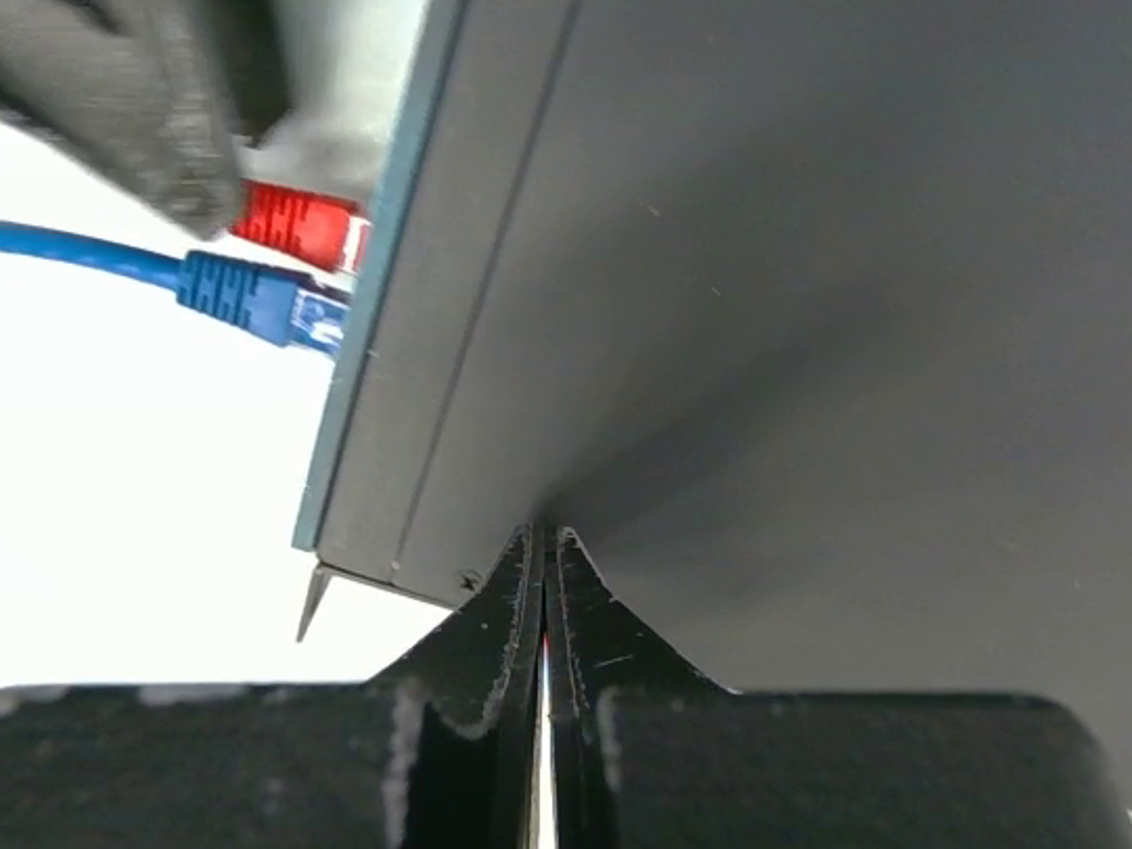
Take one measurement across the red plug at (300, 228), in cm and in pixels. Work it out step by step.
Actual size: about 1.2 cm
Endpoints: (292, 255), (312, 193)
Size in pixels = sqrt((312 - 292)^2 + (255 - 193)^2) = 65 px
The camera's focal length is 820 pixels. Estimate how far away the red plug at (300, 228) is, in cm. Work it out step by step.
Depth = focal length * actual size / size in pixels = 820 * 1.2 / 65 = 15.1 cm
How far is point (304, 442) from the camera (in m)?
0.19
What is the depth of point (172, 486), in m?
0.20
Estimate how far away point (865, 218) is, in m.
0.13
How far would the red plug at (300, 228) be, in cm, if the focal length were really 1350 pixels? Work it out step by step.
Depth = focal length * actual size / size in pixels = 1350 * 1.2 / 65 = 24.9 cm
